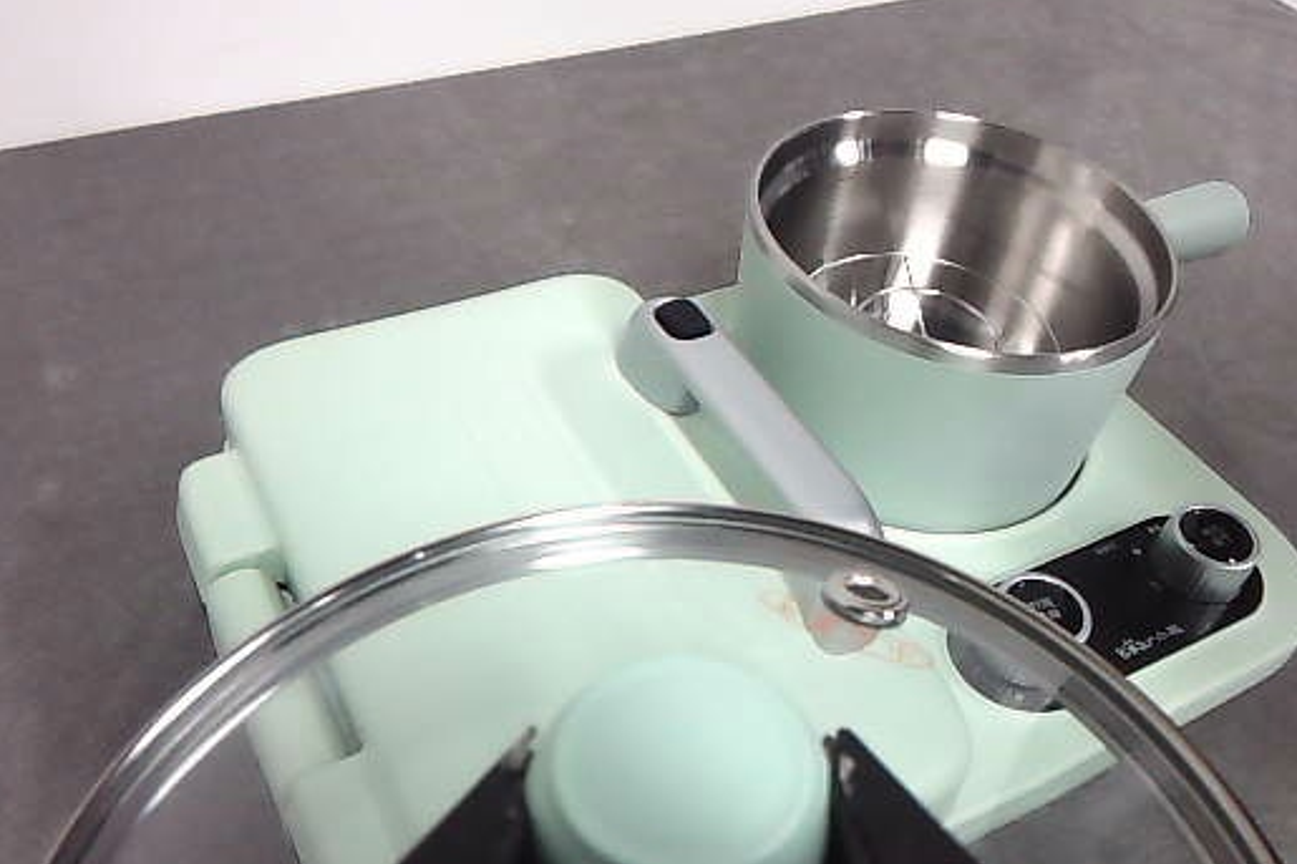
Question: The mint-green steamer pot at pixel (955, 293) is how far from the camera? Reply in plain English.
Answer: In this image, the depth of the mint-green steamer pot at pixel (955, 293) is roughly 48.2 centimeters.

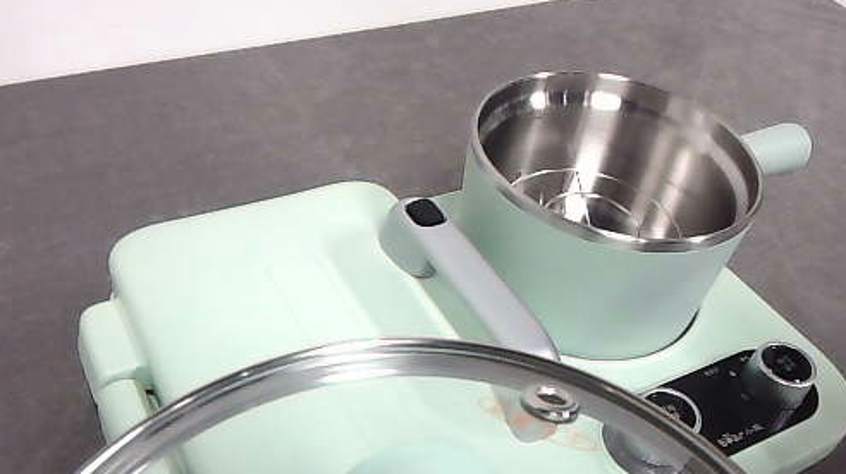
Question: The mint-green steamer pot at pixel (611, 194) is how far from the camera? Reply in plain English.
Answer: In this image, the depth of the mint-green steamer pot at pixel (611, 194) is roughly 48.4 centimeters.

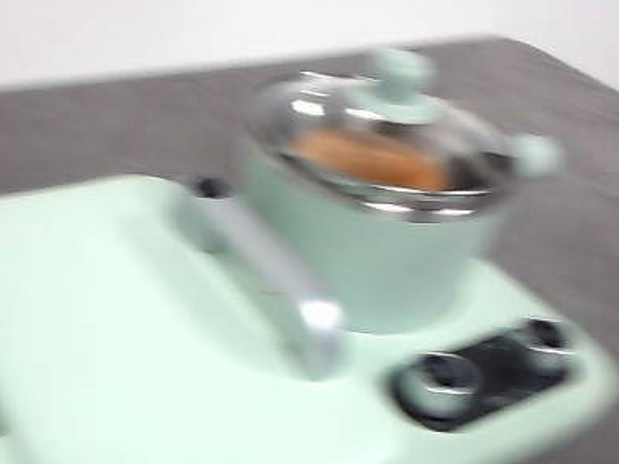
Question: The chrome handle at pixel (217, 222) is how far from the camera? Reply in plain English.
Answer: In this image, the depth of the chrome handle at pixel (217, 222) is roughly 37.6 centimeters.

